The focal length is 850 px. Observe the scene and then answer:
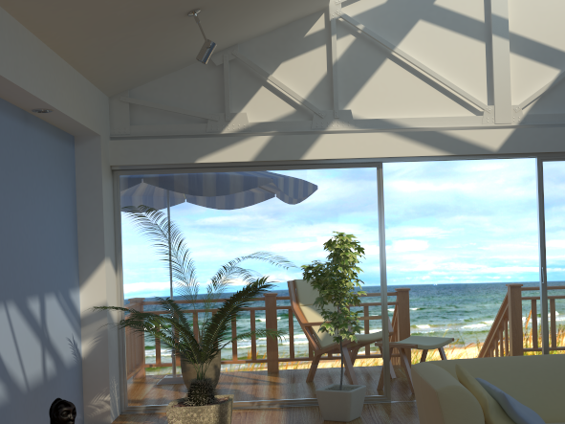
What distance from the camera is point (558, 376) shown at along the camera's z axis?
14.5 ft

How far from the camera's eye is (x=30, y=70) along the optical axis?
4819 mm

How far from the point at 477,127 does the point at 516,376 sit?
3006 millimetres

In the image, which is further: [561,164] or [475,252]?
[475,252]

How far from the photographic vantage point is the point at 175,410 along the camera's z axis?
573 centimetres

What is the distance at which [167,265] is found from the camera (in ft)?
22.8

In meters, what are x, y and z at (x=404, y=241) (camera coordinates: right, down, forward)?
(1.96, 0.48, 13.50)

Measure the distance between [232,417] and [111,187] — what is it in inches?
81.6

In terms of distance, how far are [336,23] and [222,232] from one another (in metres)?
1.95

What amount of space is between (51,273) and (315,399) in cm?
241

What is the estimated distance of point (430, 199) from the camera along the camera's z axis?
44.3 feet

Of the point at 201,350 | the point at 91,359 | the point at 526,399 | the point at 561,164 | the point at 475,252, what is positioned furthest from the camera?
the point at 475,252

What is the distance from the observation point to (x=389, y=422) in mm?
6075

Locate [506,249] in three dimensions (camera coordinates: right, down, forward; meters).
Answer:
(3.56, 0.59, 13.32)

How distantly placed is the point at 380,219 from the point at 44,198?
8.84ft

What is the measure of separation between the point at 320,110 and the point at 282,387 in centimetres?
228

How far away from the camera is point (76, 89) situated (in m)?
5.89

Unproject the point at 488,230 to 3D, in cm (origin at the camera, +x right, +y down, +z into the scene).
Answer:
(328, 29, 1338)

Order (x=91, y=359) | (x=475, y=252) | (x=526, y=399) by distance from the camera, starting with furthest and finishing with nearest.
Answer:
(x=475, y=252)
(x=91, y=359)
(x=526, y=399)

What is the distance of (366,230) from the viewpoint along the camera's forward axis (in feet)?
22.8

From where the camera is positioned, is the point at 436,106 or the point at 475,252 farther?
the point at 475,252

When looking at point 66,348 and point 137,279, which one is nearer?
point 66,348

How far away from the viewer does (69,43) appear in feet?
17.4
